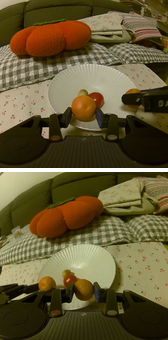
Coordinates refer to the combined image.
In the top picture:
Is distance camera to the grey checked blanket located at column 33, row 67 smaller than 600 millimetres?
Yes.
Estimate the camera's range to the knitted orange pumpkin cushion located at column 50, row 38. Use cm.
25.4 centimetres.
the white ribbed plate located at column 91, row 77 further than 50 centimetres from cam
No.
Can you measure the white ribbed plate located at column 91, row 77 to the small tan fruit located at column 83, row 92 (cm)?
7.4 centimetres.
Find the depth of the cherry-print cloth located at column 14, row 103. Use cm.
21.4 centimetres.
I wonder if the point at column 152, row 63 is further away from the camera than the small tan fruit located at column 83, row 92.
Yes.
